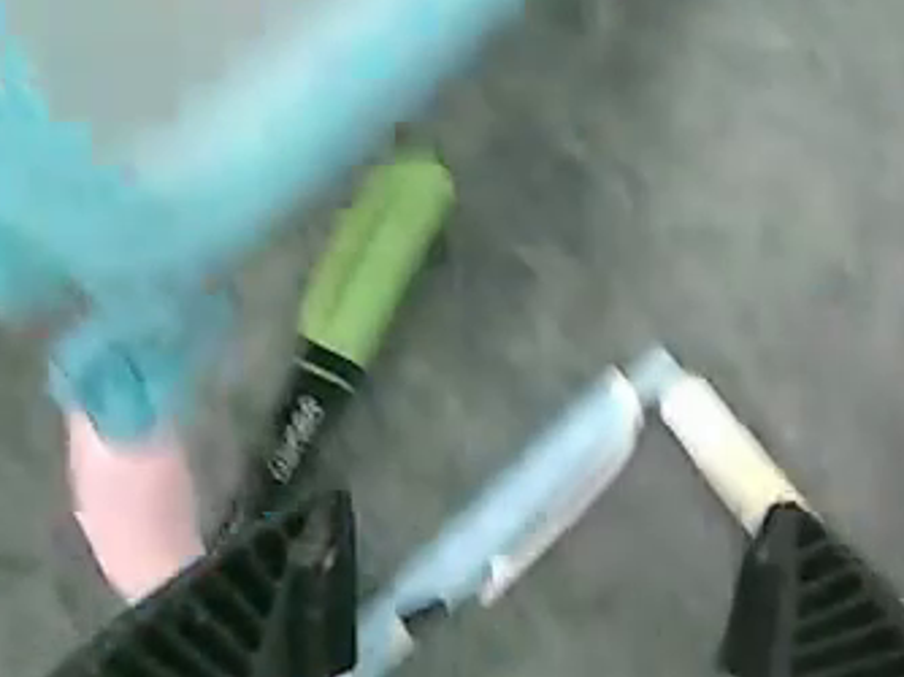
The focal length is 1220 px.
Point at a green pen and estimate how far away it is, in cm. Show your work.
Position in the image: (380, 242)
Edges: (298, 327), (368, 363)
Size in pixels = √((368 − 298)² + (363 − 327)²) = 79 px
Actual size ≈ 1.4 cm
Distance = focal length × actual size ÷ size in pixels = 1220 × 1.4 ÷ 79 = 21.6 cm
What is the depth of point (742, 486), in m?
0.240
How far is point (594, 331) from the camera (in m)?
0.240
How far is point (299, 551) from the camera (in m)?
0.118
